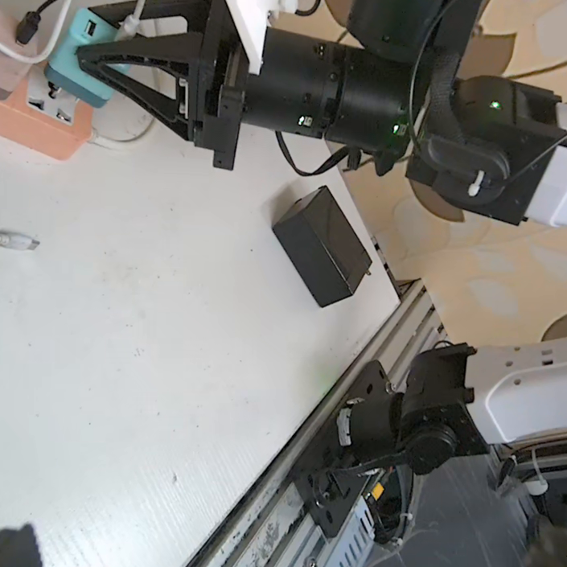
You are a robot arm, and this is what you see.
### What's the minimum gripper opening that fits around the small black box located at 321,242? Round it.
0.07 m

### camera to the small black box located at 321,242 distance pls
Round it.
0.55 m

### Please tell me how long the small black box located at 321,242 is. Round it.
0.11 m

